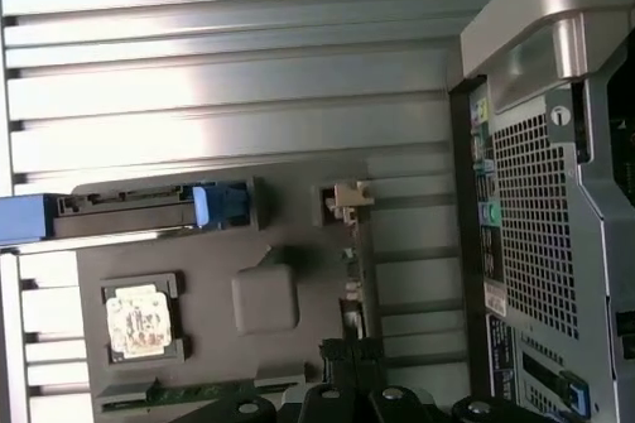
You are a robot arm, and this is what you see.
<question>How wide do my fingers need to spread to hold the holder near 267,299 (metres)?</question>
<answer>0.029 m.</answer>
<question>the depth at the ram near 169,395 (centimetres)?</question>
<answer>35.0 cm.</answer>
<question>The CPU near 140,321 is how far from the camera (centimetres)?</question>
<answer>34.9 cm.</answer>
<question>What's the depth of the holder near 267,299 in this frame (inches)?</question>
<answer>9.0 in.</answer>
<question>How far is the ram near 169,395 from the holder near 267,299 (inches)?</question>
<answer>6.9 in.</answer>
